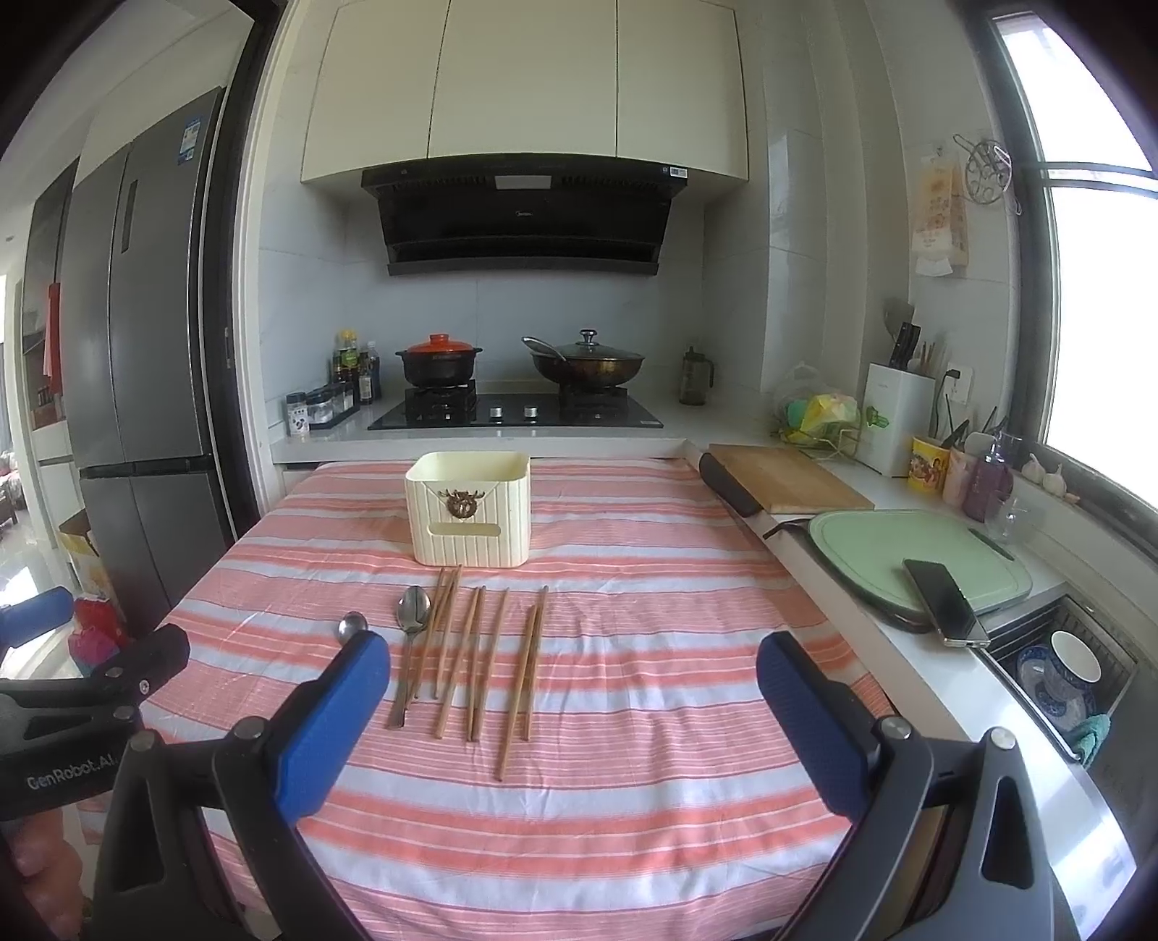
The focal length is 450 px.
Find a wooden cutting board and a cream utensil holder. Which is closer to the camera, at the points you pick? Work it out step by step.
Wooden cutting board: pixel (782, 478), depth ≈ 72.7 cm
Cream utensil holder: pixel (468, 501), depth ≈ 55.1 cm
Compare the depths: 55.1 < 72.7
Closer to the camera: cream utensil holder
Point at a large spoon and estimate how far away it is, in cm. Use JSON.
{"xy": [416, 602], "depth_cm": 48.5}
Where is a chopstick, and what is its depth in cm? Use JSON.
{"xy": [480, 593], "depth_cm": 53.4}
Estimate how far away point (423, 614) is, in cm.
47.4
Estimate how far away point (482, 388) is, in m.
1.492
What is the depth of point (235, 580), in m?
0.502
